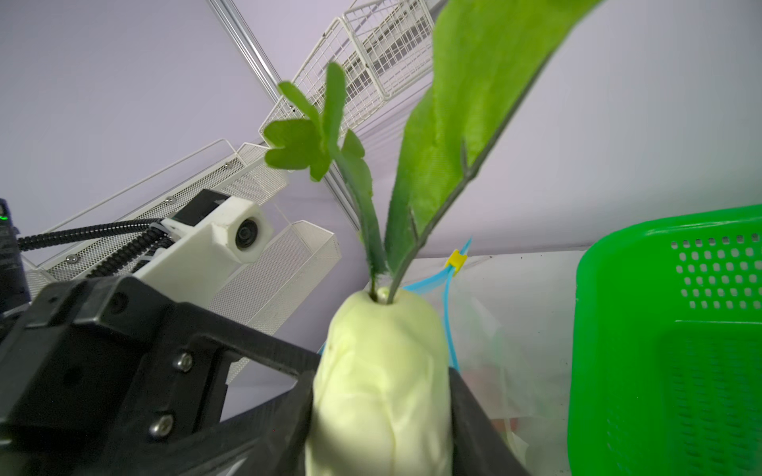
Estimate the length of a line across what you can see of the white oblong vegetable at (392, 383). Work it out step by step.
Actual span: about 3.8 cm
Edge pixels: (313, 383), (448, 383)
Span in the image = 448 - 313 = 135 px
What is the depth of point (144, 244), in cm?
16.9
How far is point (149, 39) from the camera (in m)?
0.482
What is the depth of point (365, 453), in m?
0.063
